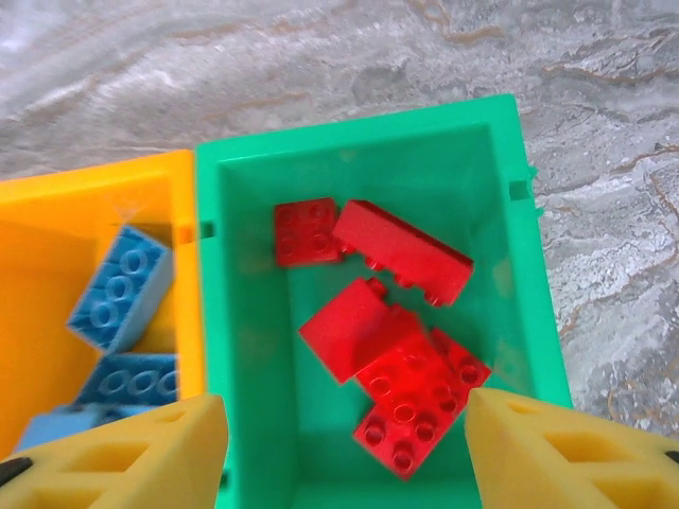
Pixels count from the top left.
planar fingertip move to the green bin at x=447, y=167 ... right: 4 centimeters; up: 3 centimeters
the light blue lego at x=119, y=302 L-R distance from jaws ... left: 12 centimeters
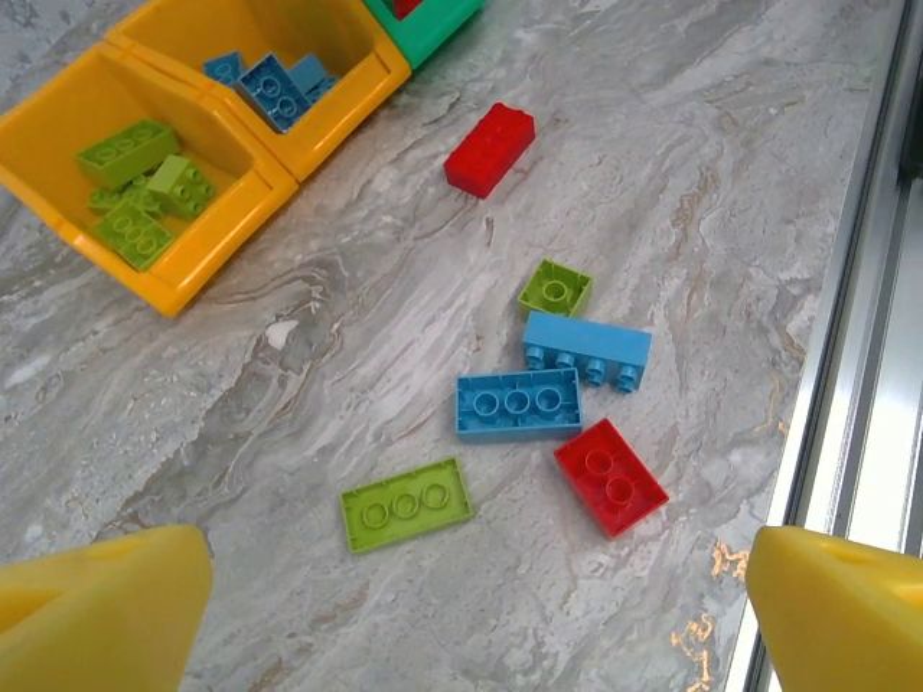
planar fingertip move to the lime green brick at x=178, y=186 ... left: 21 centimeters; up: 0 centimeters
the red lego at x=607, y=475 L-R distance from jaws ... right: 6 centimeters
